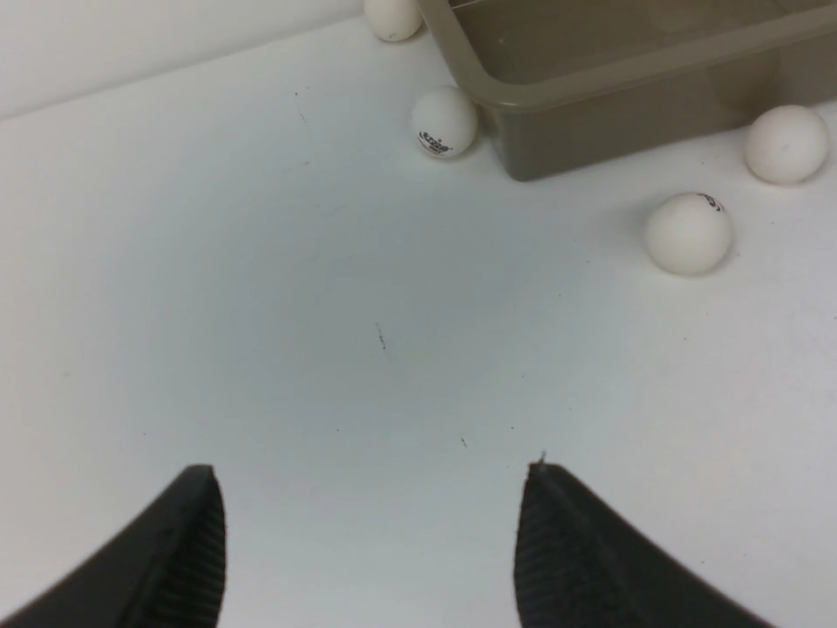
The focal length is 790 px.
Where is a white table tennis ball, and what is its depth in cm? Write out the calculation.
Location: (688, 234)
Edges: (689, 193), (689, 275)
Span in the image = 275 - 193 = 82 px
Real span ≈ 4.0 cm
Depth = focal length * real span / span in the image = 790 * 4.0 / 82 = 38.5 cm
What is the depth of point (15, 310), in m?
0.446
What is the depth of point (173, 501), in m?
0.101
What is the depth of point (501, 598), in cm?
32.8
